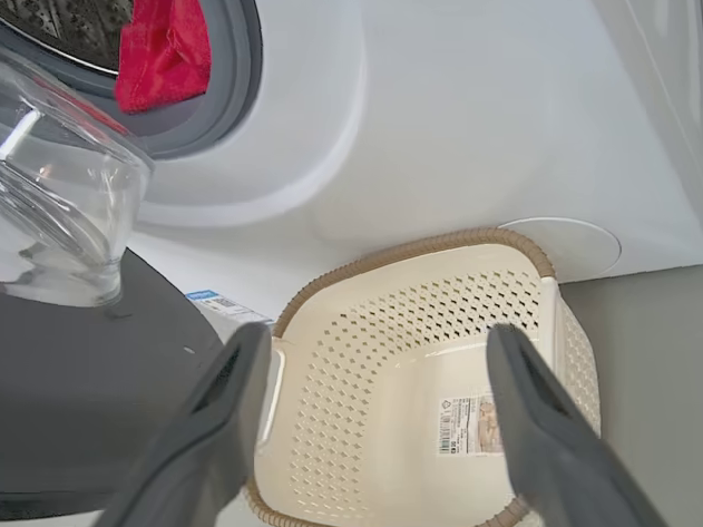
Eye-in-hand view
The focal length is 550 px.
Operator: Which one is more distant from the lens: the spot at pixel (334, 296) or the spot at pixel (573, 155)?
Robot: the spot at pixel (334, 296)
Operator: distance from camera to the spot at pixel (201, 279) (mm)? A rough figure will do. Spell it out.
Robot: six hundred forty-one millimetres
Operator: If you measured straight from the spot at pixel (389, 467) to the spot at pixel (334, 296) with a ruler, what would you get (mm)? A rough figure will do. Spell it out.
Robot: one hundred seventy-seven millimetres
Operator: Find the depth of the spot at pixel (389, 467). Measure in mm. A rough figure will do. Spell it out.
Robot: five hundred thirty-seven millimetres
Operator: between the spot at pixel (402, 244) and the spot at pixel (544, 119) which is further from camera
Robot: the spot at pixel (402, 244)
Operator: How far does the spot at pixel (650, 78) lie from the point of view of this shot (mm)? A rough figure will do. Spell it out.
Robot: two hundred ninety-two millimetres
